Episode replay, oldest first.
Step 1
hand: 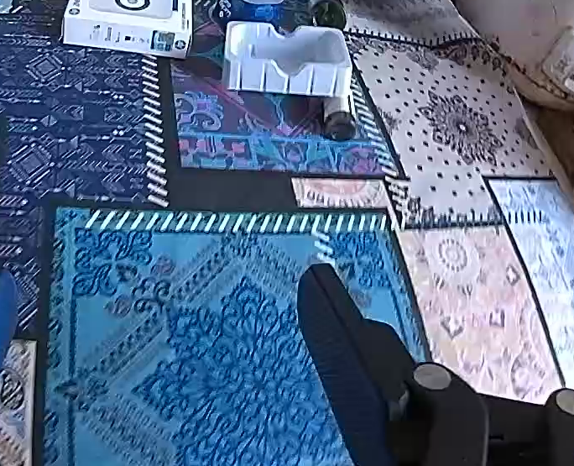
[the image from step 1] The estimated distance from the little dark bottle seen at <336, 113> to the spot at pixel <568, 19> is 314 mm.
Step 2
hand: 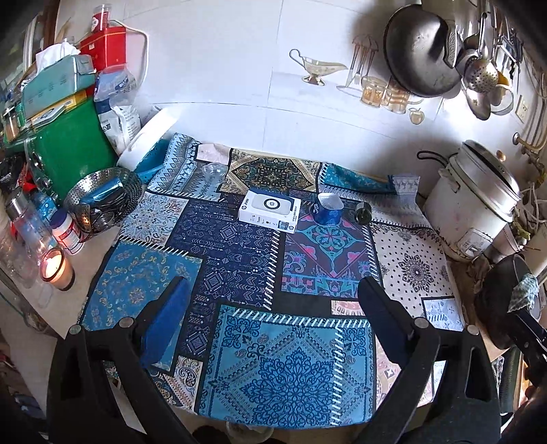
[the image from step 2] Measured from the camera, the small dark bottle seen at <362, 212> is 425 mm away.
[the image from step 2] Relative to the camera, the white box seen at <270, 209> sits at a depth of 406 mm.
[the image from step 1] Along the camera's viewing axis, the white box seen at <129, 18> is 397 mm out.
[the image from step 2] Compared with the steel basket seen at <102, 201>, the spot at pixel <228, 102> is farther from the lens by 127 mm.
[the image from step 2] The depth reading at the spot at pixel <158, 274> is 309 mm.
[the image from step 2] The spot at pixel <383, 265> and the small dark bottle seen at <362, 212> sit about 122 mm from each other.
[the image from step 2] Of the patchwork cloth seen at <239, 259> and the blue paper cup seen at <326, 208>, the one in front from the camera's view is the patchwork cloth.
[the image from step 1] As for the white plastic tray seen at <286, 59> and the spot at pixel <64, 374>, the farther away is the white plastic tray seen at <286, 59>.
